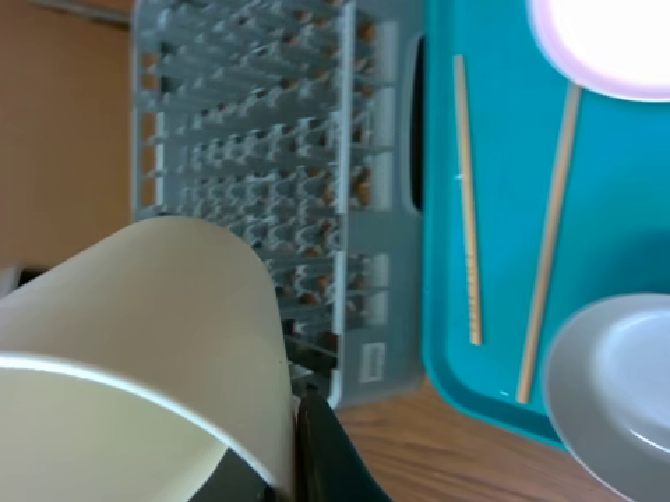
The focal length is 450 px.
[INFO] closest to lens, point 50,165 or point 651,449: point 651,449
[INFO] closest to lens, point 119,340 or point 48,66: point 119,340
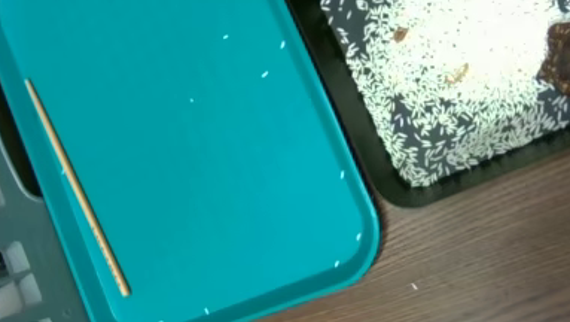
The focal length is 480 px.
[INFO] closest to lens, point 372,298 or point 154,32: point 372,298
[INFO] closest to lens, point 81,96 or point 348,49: point 348,49
